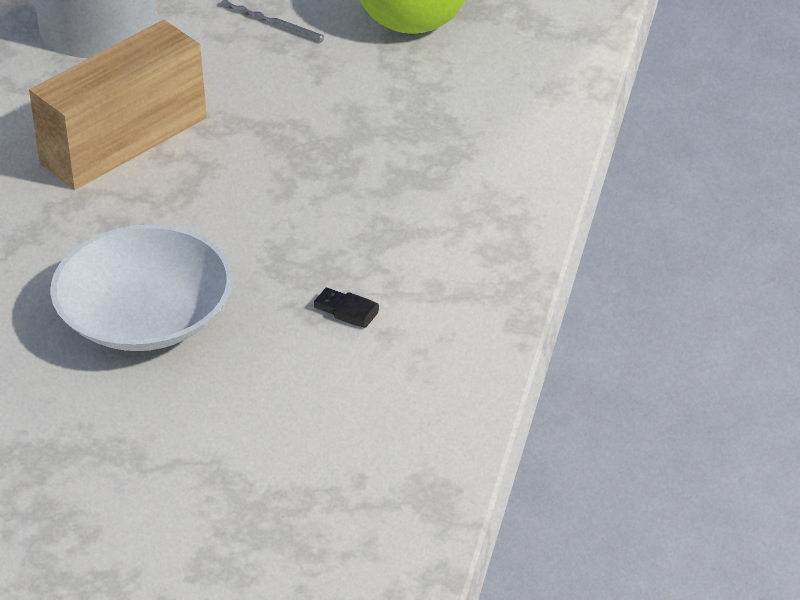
Prompt: Estimate how far from the lens the USB stick located at (347, 307) is. No need to be exact. Tell me briefly.
Response: 4 feet or so.

Prompt: So how far away from us is the block located at (118, 104) in this picture? No need to be exact. Tell me briefly.
Response: About 5 feet.

Prompt: What's the distance from my viewpoint to the bowl located at (141, 286)? No need to be exact. Tell me briefly.
Response: It's 5 feet away.

Prompt: what is distance of pixel (457, 2) to the camera
No need to be exact. Tell me briefly.
Response: Approximately 5 feet.

